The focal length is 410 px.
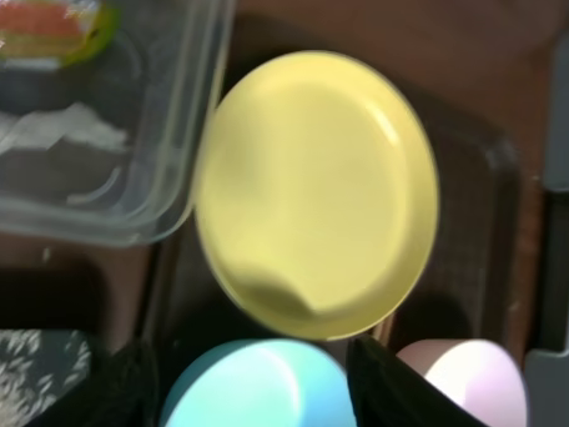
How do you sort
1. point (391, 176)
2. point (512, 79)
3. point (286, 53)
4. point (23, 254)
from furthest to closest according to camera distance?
1. point (512, 79)
2. point (391, 176)
3. point (286, 53)
4. point (23, 254)

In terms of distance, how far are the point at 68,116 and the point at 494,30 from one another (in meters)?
0.378

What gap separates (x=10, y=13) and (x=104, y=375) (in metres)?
0.200

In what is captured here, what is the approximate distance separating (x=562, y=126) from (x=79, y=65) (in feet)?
1.397

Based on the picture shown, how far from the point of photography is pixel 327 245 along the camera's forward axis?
0.285 m

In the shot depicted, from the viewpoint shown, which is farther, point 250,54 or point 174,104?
point 250,54

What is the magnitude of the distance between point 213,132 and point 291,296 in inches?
4.57

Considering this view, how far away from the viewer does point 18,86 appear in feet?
0.636

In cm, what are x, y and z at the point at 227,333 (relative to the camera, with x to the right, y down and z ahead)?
(-3.6, 7.5, 24.9)

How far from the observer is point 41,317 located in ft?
0.658

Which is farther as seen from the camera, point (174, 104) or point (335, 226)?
point (335, 226)

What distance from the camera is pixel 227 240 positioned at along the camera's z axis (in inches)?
9.73

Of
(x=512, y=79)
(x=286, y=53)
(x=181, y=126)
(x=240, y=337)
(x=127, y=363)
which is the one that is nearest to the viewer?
(x=127, y=363)

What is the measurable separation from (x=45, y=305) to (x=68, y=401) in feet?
0.544

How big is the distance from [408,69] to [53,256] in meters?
0.290

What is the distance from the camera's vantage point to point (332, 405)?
245mm

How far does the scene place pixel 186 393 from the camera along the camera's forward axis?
0.191 meters

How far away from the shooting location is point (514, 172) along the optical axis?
1.242 ft

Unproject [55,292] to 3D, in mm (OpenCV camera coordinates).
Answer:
(-122, 42, 204)

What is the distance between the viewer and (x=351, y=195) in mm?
296

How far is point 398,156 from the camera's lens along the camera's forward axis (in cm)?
30.4

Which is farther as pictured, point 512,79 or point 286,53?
point 512,79

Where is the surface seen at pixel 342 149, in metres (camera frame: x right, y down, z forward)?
(0.040, -0.046, 0.293)
